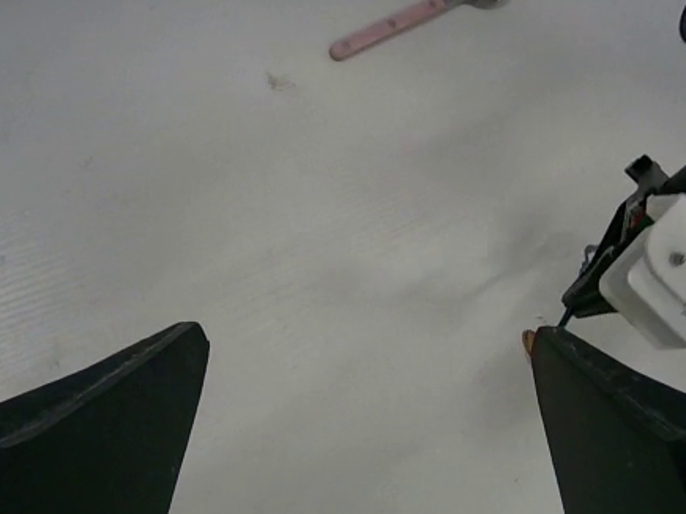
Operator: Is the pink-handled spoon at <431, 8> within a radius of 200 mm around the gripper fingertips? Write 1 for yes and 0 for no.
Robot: 0
